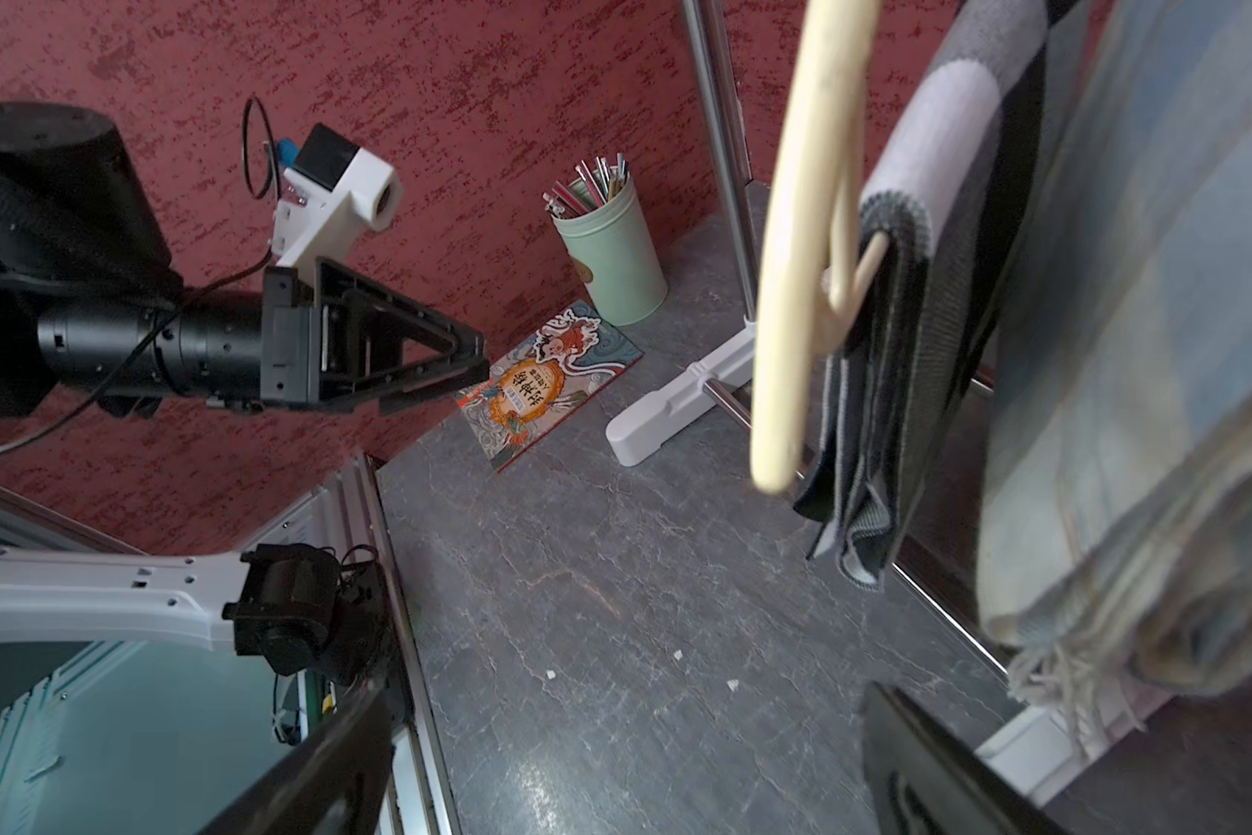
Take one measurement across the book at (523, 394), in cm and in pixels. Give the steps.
Actual span ≈ 23.0 cm
Endpoints: (475, 434), (610, 325)
Span in the image = √((610 − 475)² + (434 − 325)²) = 174 px
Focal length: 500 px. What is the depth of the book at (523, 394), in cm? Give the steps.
Distance = focal length × actual span / span in the image = 500 × 23.0 / 174 = 66.1 cm
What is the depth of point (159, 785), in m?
0.523
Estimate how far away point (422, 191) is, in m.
0.620
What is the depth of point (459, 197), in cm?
64.4
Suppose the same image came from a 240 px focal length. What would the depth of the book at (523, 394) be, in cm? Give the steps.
Distance = focal length × actual span / span in the image = 240 × 23.0 / 174 = 31.7 cm
